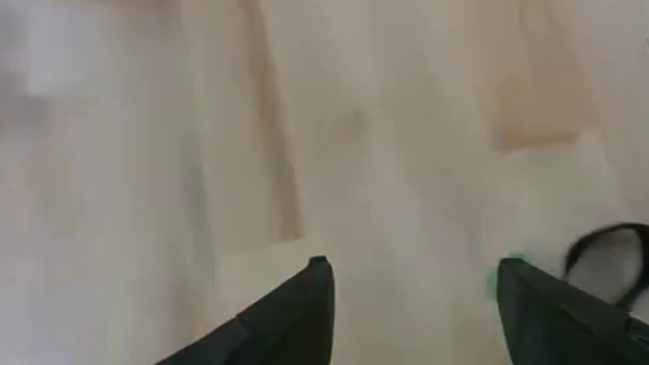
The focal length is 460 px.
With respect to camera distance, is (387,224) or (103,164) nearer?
(387,224)

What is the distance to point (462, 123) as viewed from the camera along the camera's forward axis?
0.198m

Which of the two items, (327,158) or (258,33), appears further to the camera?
(258,33)

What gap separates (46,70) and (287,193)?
155mm

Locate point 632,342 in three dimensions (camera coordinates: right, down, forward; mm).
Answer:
(44, 23, 60)

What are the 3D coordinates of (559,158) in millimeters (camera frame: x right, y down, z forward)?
(98, -10, 183)

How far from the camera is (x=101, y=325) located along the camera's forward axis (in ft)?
0.689

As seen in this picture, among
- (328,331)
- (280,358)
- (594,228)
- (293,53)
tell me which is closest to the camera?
(280,358)

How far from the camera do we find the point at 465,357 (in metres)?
0.169

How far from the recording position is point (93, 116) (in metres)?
0.246

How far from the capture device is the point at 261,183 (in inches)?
8.36

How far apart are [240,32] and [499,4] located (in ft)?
0.419

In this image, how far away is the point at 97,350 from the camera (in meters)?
0.207

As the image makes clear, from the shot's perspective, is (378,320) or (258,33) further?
(258,33)

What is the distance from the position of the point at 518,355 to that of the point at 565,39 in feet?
0.534

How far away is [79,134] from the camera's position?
244 mm

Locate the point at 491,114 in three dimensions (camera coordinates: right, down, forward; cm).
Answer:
(7.3, -3.0, 19.6)

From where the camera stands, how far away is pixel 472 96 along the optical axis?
20.0 cm

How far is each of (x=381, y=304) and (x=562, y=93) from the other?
0.119 meters

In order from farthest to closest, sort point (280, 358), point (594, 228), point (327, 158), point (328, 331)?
1. point (327, 158)
2. point (594, 228)
3. point (328, 331)
4. point (280, 358)

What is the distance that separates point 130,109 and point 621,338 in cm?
23.5

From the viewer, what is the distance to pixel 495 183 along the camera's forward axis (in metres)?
0.186
